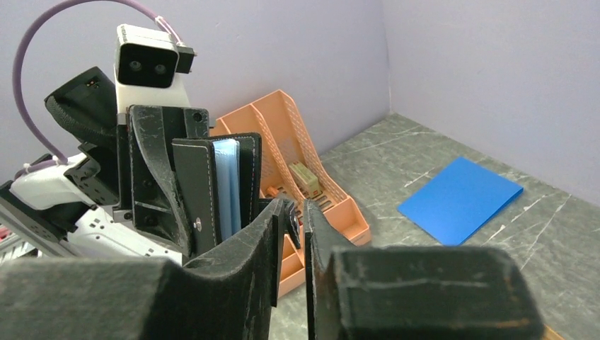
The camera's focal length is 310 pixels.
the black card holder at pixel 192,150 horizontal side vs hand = Left
